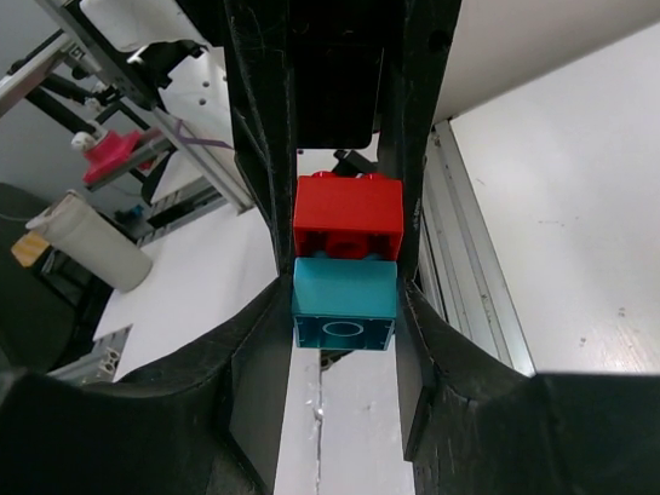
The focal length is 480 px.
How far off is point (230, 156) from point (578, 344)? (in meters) 0.600 m
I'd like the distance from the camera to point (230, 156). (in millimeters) 797 mm
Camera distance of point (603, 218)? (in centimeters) 44.9 cm
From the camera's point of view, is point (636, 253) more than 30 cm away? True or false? true
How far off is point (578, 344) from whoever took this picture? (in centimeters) 39.0 cm
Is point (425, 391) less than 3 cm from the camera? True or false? false
